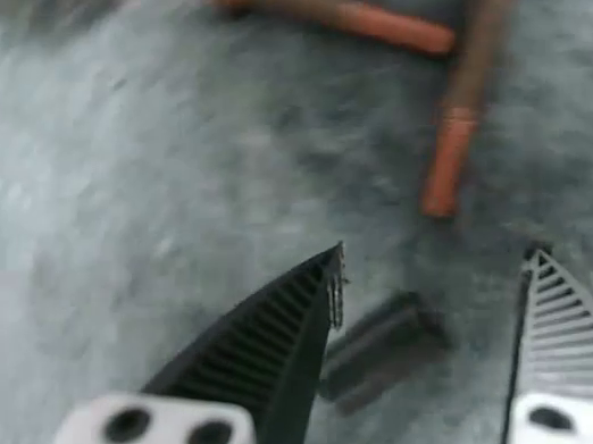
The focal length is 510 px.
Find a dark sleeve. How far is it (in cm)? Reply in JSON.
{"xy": [382, 351], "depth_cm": 13.6}
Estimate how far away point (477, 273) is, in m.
0.140
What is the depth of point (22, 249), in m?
0.189
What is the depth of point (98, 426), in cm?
7.1
